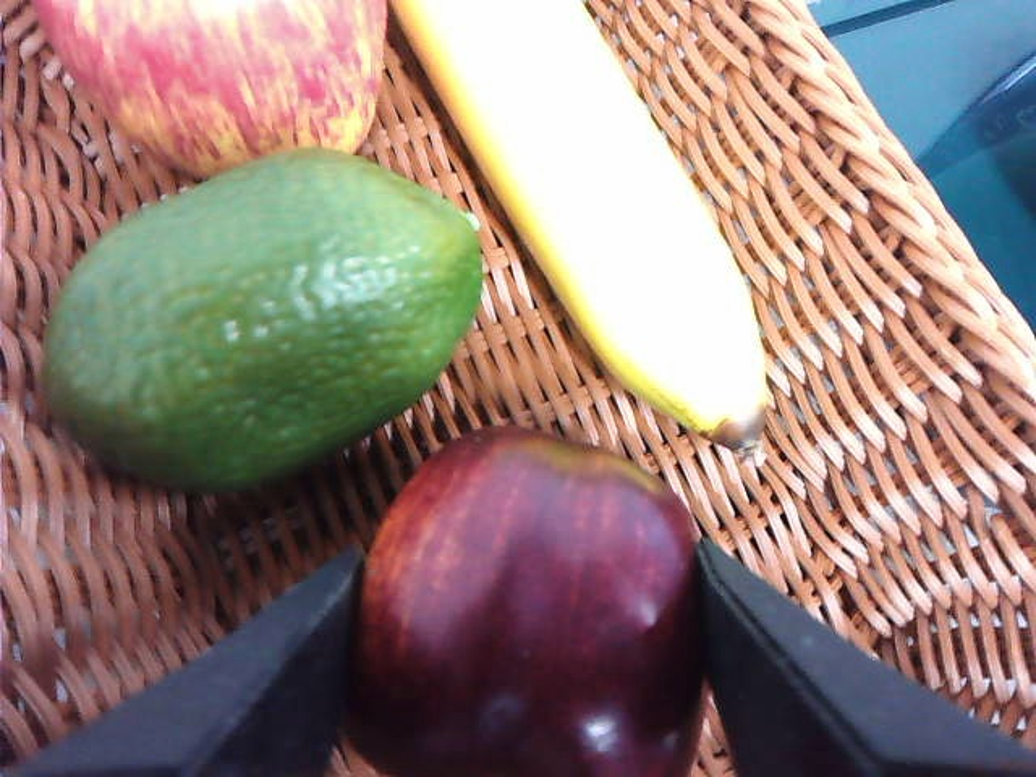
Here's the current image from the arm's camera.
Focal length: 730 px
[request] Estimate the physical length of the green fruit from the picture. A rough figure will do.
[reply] About 8 cm.
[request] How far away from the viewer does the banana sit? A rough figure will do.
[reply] About 15 cm.
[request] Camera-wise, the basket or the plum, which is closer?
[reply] The plum.
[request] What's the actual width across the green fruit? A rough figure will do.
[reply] About 5 cm.
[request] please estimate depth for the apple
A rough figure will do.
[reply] About 14 cm.
